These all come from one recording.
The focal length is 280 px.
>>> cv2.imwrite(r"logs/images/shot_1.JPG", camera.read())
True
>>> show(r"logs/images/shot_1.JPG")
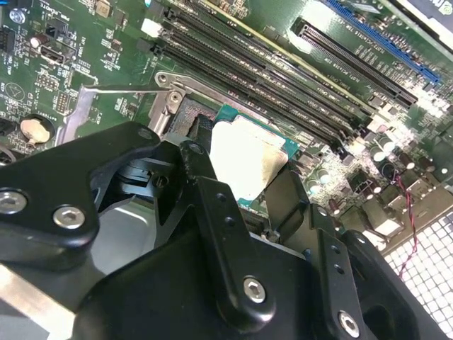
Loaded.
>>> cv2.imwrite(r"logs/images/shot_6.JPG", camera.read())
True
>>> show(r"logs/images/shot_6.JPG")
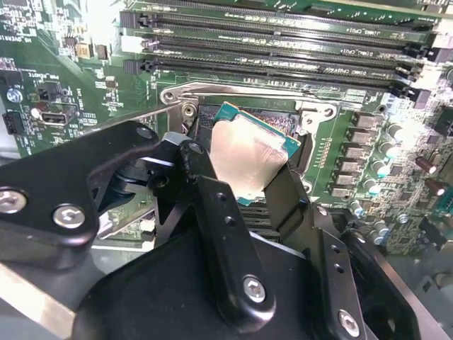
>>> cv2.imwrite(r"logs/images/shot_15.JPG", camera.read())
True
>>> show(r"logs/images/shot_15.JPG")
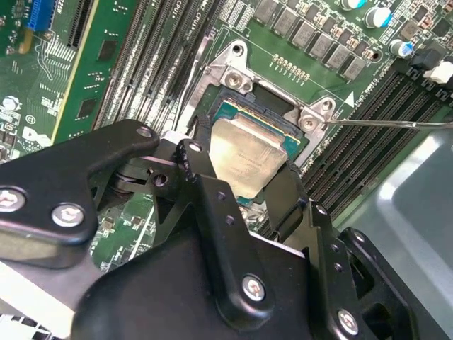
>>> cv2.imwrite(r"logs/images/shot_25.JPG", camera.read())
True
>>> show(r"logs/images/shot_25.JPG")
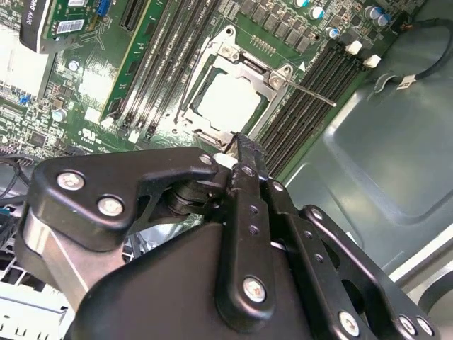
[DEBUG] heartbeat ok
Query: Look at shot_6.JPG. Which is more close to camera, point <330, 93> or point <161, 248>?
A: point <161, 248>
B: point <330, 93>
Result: A: point <161, 248>
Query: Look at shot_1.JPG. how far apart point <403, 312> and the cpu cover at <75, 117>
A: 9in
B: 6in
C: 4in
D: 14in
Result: B: 6in
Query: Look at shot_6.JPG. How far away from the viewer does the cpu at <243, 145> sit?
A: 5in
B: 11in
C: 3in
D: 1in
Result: A: 5in
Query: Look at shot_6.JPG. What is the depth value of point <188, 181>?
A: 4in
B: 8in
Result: A: 4in
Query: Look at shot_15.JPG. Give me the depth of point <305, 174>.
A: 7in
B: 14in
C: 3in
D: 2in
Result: A: 7in
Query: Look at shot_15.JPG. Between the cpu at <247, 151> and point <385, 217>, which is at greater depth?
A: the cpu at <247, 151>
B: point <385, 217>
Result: B: point <385, 217>
